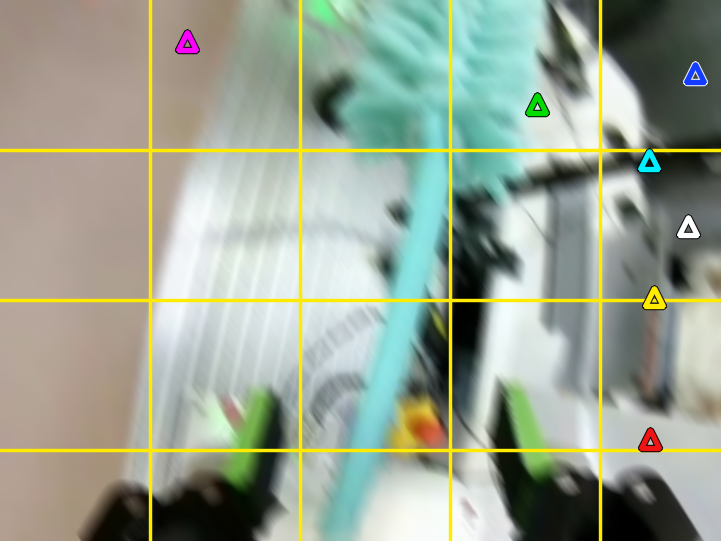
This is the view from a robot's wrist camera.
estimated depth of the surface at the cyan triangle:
0.372 m.
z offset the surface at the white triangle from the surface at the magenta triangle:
1.616 m.
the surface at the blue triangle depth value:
2.251 m.
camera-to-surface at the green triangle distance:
0.891 m.
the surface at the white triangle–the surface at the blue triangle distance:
0.989 m.
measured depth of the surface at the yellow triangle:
0.798 m.
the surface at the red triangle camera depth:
0.459 m.
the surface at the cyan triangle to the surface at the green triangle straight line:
0.575 m.
